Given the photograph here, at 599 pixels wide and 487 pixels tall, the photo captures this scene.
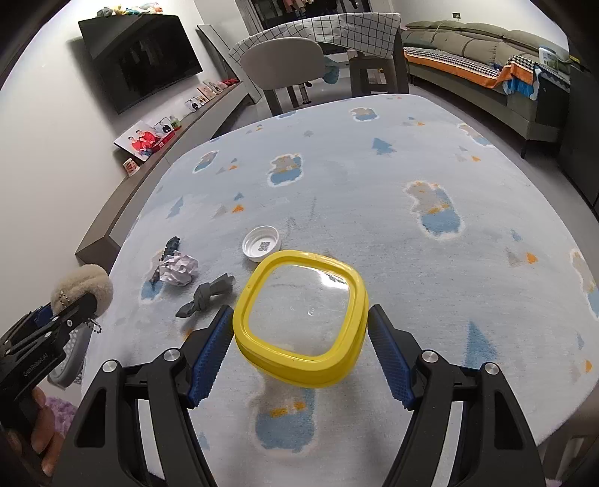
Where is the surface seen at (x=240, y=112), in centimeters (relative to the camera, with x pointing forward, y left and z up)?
(241.6, 75.1, 178.8)

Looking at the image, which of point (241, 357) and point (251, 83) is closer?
point (241, 357)

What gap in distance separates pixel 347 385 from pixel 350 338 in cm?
7.0

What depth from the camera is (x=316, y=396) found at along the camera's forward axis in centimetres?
14.1

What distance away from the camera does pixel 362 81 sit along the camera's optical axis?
1.129 m

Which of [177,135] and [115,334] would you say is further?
[177,135]

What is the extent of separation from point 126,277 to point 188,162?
1.098 ft

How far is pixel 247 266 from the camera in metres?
0.232

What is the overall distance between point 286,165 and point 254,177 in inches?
2.07

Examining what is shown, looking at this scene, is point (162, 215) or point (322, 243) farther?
point (162, 215)

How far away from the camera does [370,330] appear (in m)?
0.110

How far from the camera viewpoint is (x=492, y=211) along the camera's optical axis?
18.3 cm

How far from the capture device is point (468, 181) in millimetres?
218

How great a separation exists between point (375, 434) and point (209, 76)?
121.30 inches

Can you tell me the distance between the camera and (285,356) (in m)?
0.094

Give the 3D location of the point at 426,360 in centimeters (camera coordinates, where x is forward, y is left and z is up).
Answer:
(6.8, -4.6, -3.8)

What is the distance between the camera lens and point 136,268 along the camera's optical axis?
0.958 feet

